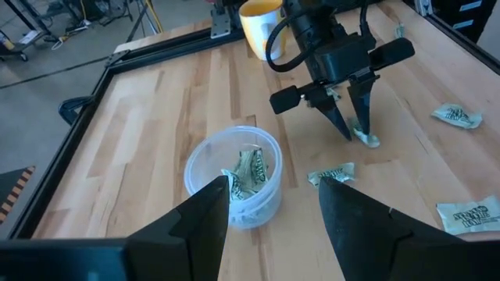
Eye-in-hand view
- From the camera, which is not to the right of the other, the cup or the green-and-white packet located at (450, 113)?
[a] the cup
[b] the green-and-white packet
- a
- Which way, left or right in the image, would the green-and-white packet located at (450, 113) be shoved if the cup were pushed straight into it?
[a] left
[b] right
- b
